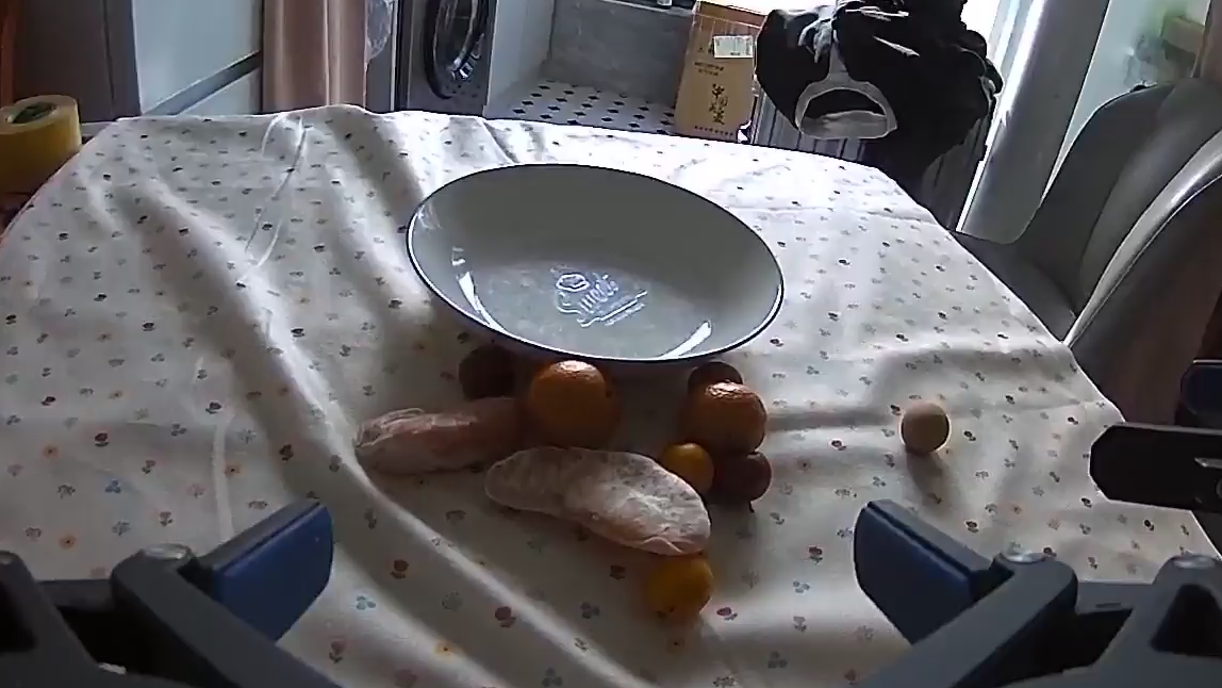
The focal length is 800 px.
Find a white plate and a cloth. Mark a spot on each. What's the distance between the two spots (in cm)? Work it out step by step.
White plate: at (591, 263), depth ≈ 47.1 cm
Cloth: at (170, 349), depth ≈ 35.8 cm
Difference across the image ≈ 21.6 cm
Depth difference = 47.1 - 35.8 = 11.3 cm
Distance = sqrt(difference across the image^2 + depth difference^2) = sqrt(21.6^2 + 11.3^2) = 24.4 cm
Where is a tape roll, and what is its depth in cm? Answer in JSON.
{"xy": [34, 137], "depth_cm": 45.5}
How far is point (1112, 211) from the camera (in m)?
1.112
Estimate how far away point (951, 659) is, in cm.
6.9
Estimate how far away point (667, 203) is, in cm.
49.8
